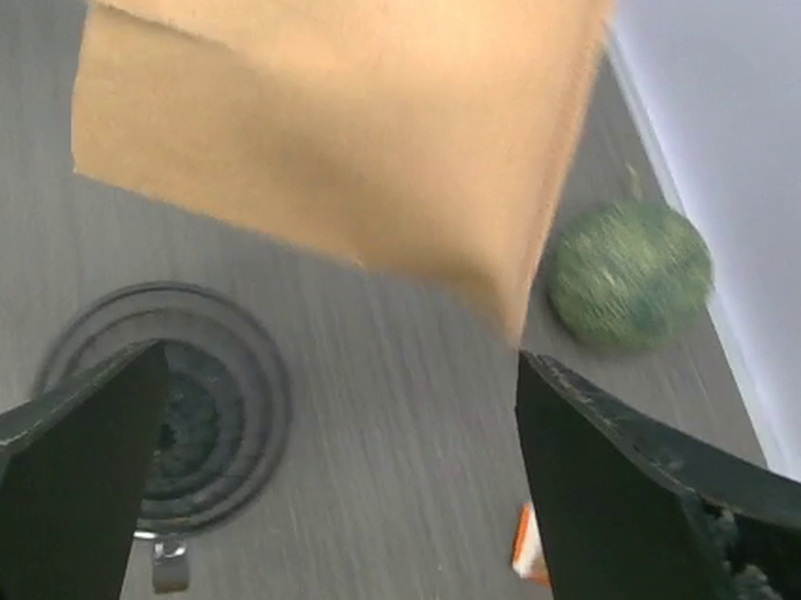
Verify: width of the green textured ball > 6.5 centimetres?
(a) Yes
(b) No
(a) Yes

closest to cam between the paper and the green textured ball?
(a) the green textured ball
(b) the paper
(b) the paper

what is distance between the green textured ball at pixel <629, 268> and the paper at pixel <341, 36>
(a) 10 centimetres
(b) 21 centimetres
(c) 92 centimetres
(d) 44 centimetres
(d) 44 centimetres

